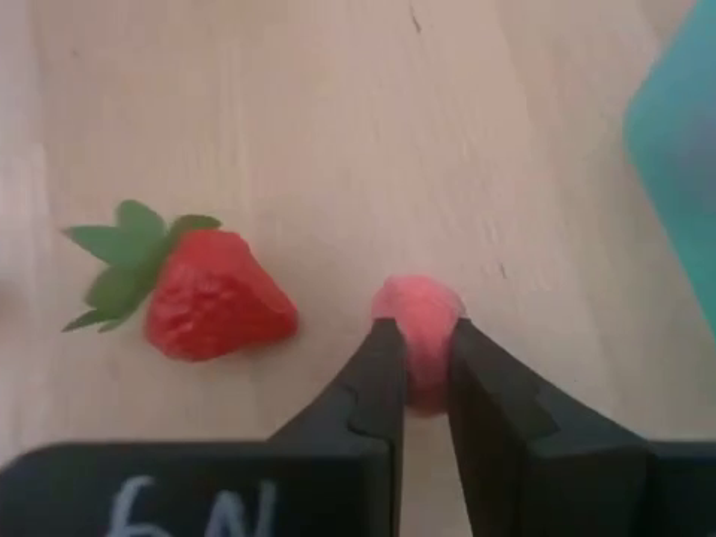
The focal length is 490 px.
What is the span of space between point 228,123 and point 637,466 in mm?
135

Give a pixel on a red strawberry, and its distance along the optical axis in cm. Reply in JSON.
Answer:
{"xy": [217, 311], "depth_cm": 10.5}

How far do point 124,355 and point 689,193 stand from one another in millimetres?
153

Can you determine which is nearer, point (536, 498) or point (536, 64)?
point (536, 498)

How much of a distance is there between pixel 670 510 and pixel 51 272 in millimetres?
146

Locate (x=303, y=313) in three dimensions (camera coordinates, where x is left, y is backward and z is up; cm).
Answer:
(1.4, -13.0, -1.2)

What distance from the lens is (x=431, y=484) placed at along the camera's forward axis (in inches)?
4.74

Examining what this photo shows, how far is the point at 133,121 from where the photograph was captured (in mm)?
143

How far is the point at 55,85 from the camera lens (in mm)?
146

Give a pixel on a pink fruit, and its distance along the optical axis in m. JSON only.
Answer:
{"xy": [419, 322], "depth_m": 0.103}

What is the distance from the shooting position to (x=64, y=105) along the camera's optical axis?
5.69 inches

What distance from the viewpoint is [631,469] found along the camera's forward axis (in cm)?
3.7

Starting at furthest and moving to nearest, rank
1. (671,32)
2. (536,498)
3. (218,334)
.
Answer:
(671,32) > (218,334) > (536,498)

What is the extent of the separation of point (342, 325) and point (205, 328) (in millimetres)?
38

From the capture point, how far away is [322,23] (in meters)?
0.15

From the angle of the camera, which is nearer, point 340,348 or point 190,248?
point 190,248

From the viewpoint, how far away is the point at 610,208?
13.7 centimetres

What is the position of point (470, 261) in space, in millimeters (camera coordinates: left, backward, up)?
(-31, -134, 2)

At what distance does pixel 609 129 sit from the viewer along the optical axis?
14.2 cm
